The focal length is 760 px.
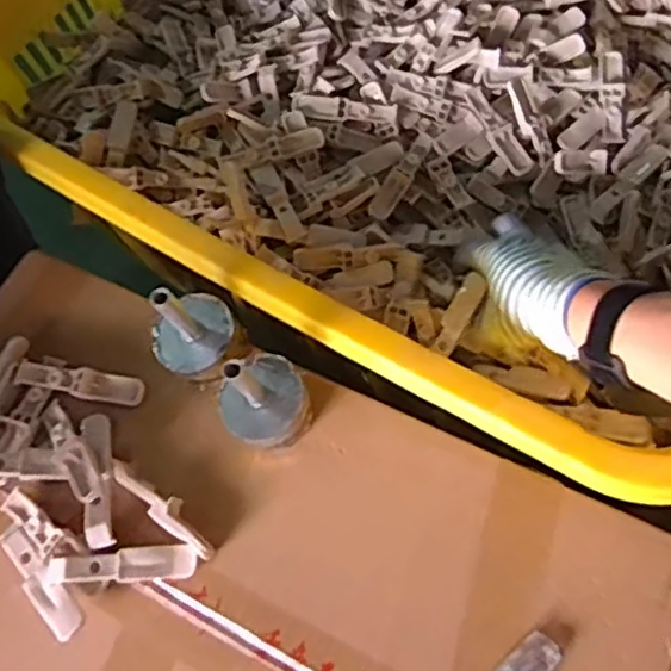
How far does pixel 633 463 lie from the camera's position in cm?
48.1

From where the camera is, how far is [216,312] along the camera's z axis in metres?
0.577

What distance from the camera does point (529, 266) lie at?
55.1cm

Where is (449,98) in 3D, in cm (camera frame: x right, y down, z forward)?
(11.1, -23.1, 71.3)

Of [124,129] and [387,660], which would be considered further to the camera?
[124,129]

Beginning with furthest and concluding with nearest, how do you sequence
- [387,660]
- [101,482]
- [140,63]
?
[140,63]
[101,482]
[387,660]

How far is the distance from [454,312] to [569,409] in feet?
0.388

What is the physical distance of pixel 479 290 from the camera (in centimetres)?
61.0

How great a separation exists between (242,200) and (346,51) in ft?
0.704

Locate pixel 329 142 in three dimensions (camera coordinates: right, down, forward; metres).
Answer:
(-0.006, -0.187, 0.714)

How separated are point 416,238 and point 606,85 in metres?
0.234

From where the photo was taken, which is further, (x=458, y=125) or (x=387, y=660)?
(x=458, y=125)

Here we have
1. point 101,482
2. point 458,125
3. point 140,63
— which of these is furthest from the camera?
point 140,63

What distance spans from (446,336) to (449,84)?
258mm

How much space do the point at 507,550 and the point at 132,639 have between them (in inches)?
10.29

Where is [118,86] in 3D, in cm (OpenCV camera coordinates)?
(-22.4, -25.8, 76.4)

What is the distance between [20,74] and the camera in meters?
0.824

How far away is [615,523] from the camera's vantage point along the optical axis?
0.511 meters

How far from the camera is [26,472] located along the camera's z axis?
1.919 feet

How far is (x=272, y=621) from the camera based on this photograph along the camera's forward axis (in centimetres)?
53.6

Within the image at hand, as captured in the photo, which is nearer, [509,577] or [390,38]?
[509,577]

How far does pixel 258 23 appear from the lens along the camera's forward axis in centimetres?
82.6

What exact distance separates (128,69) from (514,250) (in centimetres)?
47.4
